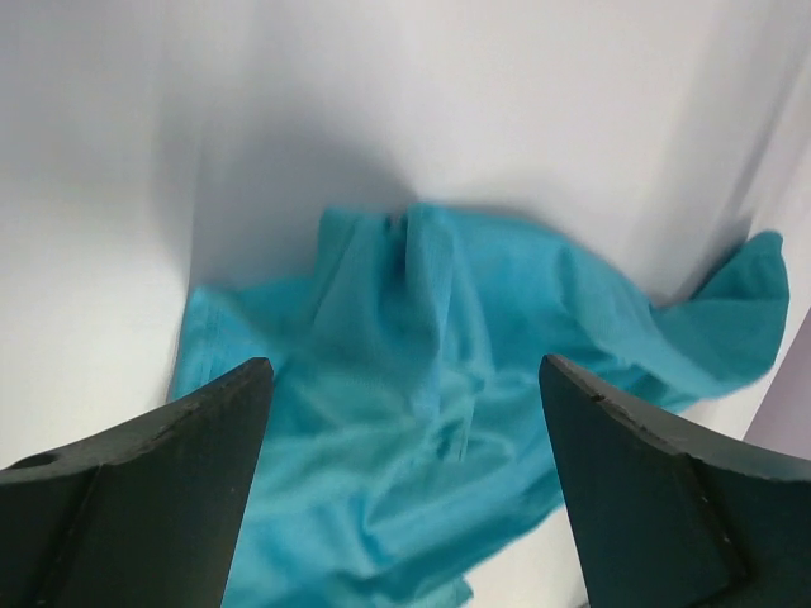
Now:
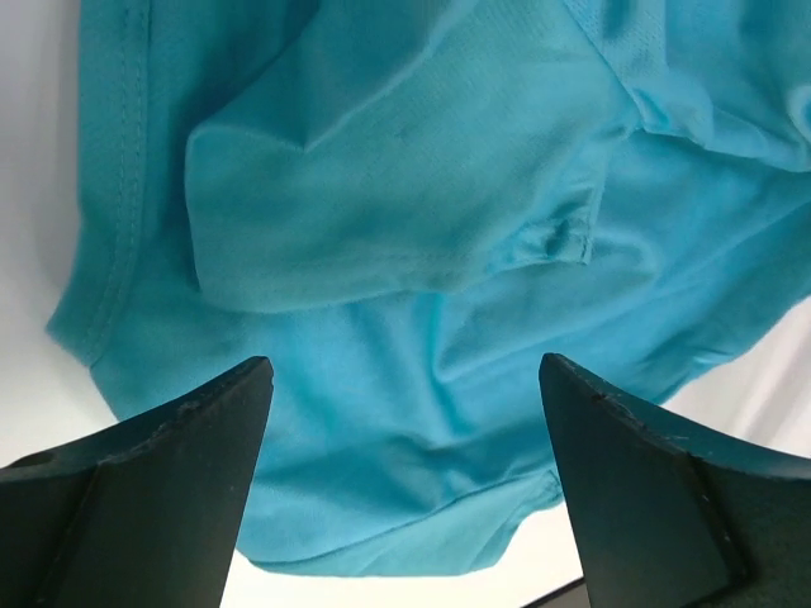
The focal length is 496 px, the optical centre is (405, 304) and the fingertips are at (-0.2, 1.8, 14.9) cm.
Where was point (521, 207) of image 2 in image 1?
[419, 436]
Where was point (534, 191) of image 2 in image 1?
[427, 427]
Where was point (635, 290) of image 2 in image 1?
[500, 467]
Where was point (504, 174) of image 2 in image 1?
[406, 423]
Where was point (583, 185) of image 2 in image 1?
[458, 417]
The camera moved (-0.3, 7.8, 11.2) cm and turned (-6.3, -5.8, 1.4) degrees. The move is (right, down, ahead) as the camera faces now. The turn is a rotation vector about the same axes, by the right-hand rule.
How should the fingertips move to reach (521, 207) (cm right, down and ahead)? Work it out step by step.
In image 1: (419, 436)
Lens distortion: small
Without the rotation = (419, 436) rotated by (6.3, 5.8, -1.4) degrees = (471, 379)
Parallax in y = 379 - 207 = 172 px
Pixels from centre = 379 - 304 = 75 px
Depth = (focal length × move down - pixels from centre × move ahead) / parallax = (496 × 7.8 - 75 × 11.2) / 172 = (3868.8 - 840) / 172 = 3028.8 / 172 = 17.6 cm
Right of the camera = (x - centre x) × depth / focal length = (521 - 405) × 17.6 / 496 = 4.1 cm
Down from the camera = (y - centre y) × depth / focal length = (207 - 304) × 17.6 / 496 = -3.4 cm
From the fingertips = (right, down, depth) - fingertips = (4.1, -3.4, 17.6) - (-0.2, 1.8, 14.9) = (4.3, -5.2, 2.7) cm
If I closed now, would that point be between the fingertips? no
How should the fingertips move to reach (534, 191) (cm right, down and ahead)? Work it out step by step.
In image 1: (427, 427)
Lens distortion: small
Without the rotation = (427, 427) rotated by (6.3, 5.8, -1.4) degrees = (479, 370)
Parallax in y = 370 - 191 = 179 px
Pixels from centre = 370 - 304 = 66 px
Depth = (focal length × move down - pixels from centre × move ahead) / parallax = (496 × 7.8 - 66 × 11.2) / 179 = (3868.8 - 739.2) / 179 = 3129.6 / 179 = 17.5 cm
Right of the camera = (x - centre x) × depth / focal length = (534 - 405) × 17.5 / 496 = 4.6 cm
Down from the camera = (y - centre y) × depth / focal length = (191 - 304) × 17.5 / 496 = -4.0 cm
From the fingertips = (right, down, depth) - fingertips = (4.6, -4.0, 17.5) - (-0.2, 1.8, 14.9) = (4.8, -5.8, 2.6) cm
If I closed now, would that point be between the fingertips? no
